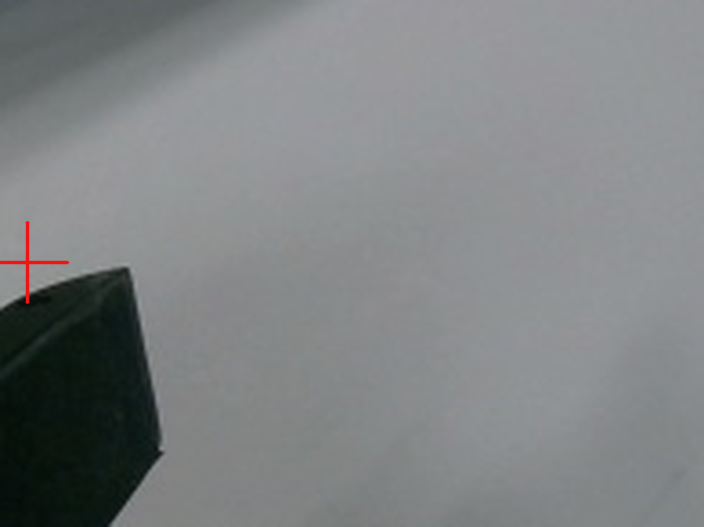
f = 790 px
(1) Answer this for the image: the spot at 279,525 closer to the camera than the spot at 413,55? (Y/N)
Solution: Y
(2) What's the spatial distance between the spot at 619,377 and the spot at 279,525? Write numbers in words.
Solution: seven centimetres
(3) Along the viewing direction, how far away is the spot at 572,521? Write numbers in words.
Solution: thirteen centimetres
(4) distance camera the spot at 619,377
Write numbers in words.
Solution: fifteen centimetres
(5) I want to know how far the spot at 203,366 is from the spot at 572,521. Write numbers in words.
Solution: seven centimetres
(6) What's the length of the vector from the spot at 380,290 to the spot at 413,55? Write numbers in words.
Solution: seven centimetres
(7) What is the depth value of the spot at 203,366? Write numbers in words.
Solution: fifteen centimetres
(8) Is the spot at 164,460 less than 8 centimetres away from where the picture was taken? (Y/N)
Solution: N
